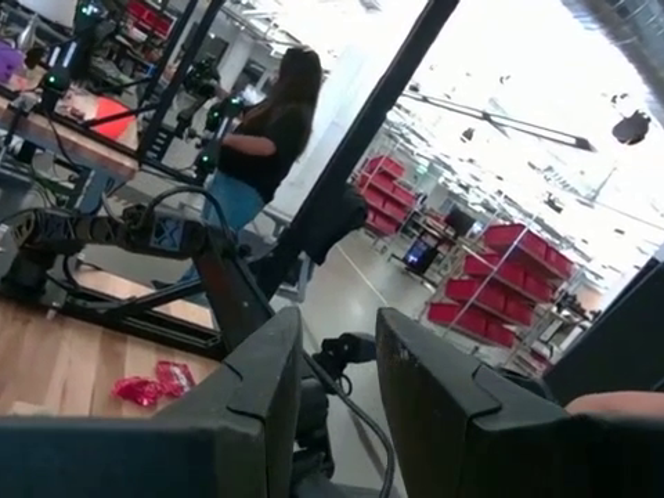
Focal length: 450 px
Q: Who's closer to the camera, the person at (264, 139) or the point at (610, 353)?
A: person at (264, 139)
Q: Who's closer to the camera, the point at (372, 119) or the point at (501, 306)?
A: point at (372, 119)
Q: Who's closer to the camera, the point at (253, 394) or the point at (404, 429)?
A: point at (253, 394)
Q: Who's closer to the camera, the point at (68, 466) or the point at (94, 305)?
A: point at (68, 466)
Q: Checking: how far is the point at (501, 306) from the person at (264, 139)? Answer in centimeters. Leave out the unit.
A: 343.0
